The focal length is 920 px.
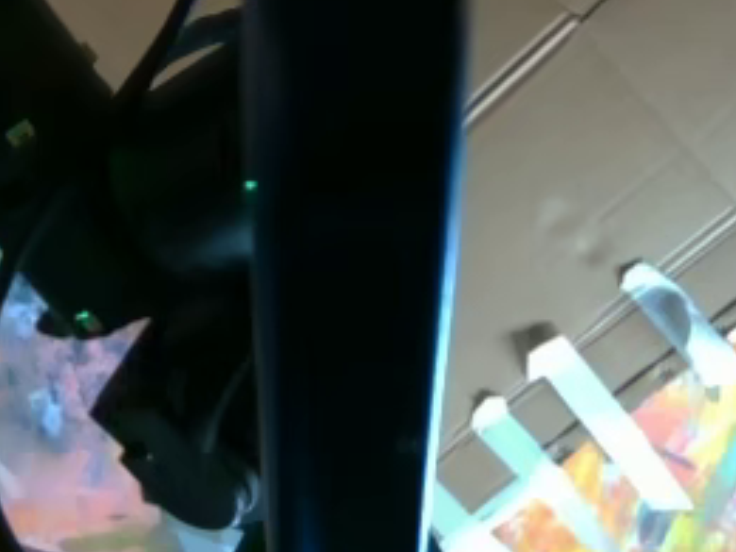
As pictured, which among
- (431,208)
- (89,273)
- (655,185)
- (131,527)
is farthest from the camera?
(131,527)

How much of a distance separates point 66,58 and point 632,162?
0.873m

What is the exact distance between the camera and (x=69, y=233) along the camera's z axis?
25.5 centimetres

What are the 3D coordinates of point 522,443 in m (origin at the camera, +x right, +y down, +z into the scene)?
(0.197, 0.213, 1.190)

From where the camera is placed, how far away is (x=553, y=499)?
1.226 metres

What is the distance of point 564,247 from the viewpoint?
3.533 feet

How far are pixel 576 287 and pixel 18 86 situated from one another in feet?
3.028

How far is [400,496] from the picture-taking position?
0.187ft

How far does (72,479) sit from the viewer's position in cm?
120.5

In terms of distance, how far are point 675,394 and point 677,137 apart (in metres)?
0.335

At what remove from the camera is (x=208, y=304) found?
26.8cm

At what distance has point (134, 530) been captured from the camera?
4.074 feet

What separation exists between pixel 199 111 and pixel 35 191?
56 mm

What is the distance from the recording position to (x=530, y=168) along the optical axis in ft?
3.402

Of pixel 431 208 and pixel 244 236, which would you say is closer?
pixel 431 208

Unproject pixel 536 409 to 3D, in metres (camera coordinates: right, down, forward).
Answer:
(0.211, 0.166, 1.167)

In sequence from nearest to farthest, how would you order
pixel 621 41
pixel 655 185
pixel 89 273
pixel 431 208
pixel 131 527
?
pixel 431 208 → pixel 89 273 → pixel 621 41 → pixel 655 185 → pixel 131 527

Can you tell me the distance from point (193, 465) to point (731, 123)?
893 millimetres

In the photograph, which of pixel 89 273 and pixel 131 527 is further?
pixel 131 527

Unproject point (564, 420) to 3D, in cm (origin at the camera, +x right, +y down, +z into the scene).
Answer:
(24.8, 18.2, 117.5)

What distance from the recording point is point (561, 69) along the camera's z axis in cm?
99.1

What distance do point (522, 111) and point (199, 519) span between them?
0.794 meters

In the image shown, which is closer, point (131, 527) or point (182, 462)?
point (182, 462)
